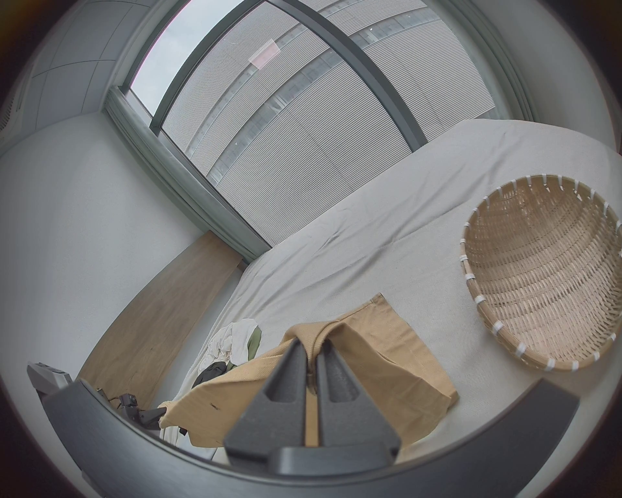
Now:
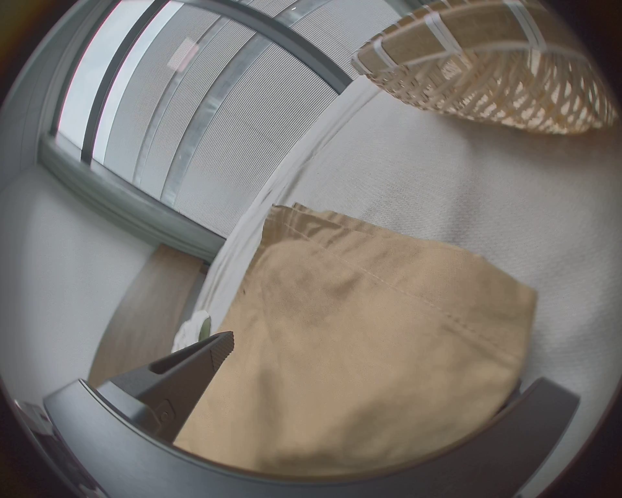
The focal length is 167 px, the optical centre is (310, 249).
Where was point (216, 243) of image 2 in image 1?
[259, 247]
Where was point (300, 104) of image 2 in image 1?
[372, 145]
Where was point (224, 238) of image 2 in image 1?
[270, 246]
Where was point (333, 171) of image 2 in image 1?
[412, 281]
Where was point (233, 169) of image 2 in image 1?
[295, 186]
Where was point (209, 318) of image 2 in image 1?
[258, 329]
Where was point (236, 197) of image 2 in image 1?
[291, 211]
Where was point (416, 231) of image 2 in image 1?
[445, 360]
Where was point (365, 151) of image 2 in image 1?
[438, 283]
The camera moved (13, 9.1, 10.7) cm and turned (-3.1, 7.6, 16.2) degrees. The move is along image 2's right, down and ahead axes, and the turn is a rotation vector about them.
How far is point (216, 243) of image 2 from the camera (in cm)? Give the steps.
Same point in image 1: (259, 247)
Lens distortion: too large to triangulate
Estimated depth ≈ 119.8 cm
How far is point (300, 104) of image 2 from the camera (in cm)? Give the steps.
Same point in image 1: (372, 145)
Lens distortion: too large to triangulate
Estimated depth ≈ 82.2 cm
